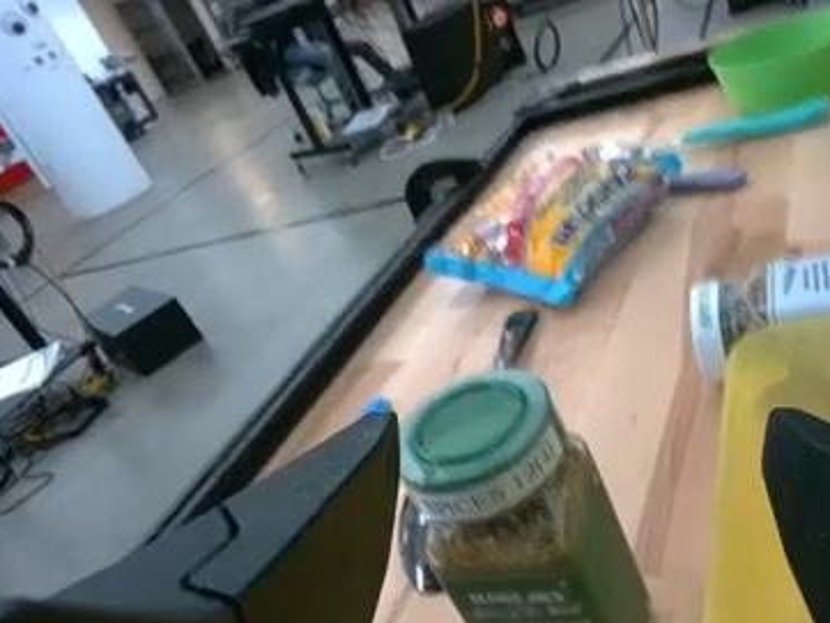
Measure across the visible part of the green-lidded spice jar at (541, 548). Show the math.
Actual size ≈ 5.3 cm
Edge pixels: (444, 590), (615, 518)
Size in the image = √((615 − 444)² + (590 − 518)²) = 186 px
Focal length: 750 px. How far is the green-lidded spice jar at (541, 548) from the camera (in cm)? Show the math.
Depth = focal length × actual size / size in the image = 750 × 5.3 / 186 = 21.4 cm
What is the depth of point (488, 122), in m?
4.290
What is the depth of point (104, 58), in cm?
533.8
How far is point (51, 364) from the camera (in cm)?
305.4
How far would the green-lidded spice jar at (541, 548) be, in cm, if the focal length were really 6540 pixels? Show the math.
Depth = focal length × actual size / size in the image = 6540 × 5.3 / 186 = 186.4 cm
